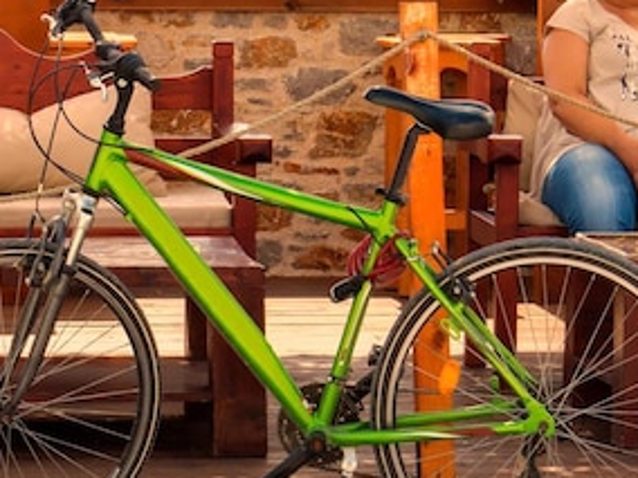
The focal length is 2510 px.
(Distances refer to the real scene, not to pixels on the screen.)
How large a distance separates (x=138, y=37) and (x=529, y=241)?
11.5 feet

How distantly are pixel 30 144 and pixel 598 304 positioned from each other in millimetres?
1815

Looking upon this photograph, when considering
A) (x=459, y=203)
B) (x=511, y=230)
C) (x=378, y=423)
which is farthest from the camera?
(x=459, y=203)

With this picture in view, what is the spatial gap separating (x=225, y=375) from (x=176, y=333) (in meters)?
1.77

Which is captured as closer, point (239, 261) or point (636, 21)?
point (239, 261)

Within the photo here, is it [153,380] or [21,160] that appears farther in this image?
[21,160]

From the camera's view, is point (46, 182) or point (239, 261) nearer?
point (239, 261)

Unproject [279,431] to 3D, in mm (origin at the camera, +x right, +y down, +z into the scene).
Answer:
(-74, 361, 4717)

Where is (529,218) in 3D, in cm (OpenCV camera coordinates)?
(49, -5, 585)

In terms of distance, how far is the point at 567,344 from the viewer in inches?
206

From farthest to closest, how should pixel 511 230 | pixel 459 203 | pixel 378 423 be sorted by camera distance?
pixel 459 203, pixel 511 230, pixel 378 423

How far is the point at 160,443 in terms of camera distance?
17.4 feet

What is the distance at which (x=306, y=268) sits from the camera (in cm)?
804

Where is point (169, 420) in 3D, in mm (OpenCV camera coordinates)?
(-326, 397, 5506)

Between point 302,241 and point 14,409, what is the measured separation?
342 cm

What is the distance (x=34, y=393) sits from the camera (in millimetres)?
5051

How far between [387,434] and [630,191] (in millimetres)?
1390

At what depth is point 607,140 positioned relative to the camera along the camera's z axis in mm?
5827

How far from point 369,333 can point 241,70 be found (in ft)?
4.85

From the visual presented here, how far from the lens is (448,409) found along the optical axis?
481cm

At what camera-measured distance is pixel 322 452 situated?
4.64 meters

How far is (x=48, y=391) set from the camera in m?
5.10

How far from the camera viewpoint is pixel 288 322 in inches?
276
